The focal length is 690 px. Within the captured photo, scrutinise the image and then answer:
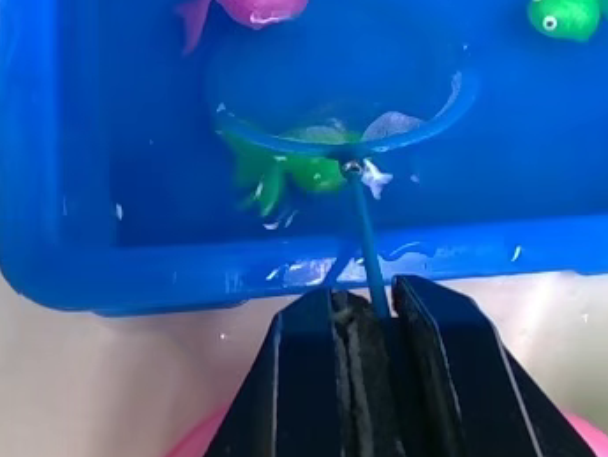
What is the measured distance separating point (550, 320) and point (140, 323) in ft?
0.398

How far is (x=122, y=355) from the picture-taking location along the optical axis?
196 mm

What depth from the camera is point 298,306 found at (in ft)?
0.261

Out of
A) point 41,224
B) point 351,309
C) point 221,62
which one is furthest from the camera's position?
point 221,62

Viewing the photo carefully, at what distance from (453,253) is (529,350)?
0.088 meters

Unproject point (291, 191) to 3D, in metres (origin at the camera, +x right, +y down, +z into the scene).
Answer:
(-0.003, -0.010, 0.185)

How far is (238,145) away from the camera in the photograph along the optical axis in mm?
177

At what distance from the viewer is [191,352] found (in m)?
0.197

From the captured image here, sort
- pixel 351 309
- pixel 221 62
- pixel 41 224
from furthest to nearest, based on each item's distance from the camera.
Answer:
pixel 221 62, pixel 41 224, pixel 351 309

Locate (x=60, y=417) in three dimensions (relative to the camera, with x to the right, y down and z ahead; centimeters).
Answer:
(-6.7, 5.2, 19.2)

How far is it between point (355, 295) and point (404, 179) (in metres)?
0.118

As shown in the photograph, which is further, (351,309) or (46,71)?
(46,71)

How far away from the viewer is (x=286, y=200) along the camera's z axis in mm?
185

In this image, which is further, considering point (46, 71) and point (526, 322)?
point (526, 322)

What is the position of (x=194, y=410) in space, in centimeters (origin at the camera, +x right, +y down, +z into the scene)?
(-3.1, 5.1, 19.7)

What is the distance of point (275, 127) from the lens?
19.1cm

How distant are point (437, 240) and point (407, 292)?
0.054 m

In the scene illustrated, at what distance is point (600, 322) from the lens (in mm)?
209

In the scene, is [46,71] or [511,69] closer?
[46,71]

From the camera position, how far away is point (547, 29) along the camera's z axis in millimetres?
203

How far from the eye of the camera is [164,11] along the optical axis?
0.639ft

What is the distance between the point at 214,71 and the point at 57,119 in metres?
0.065

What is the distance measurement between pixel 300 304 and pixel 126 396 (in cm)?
13.1
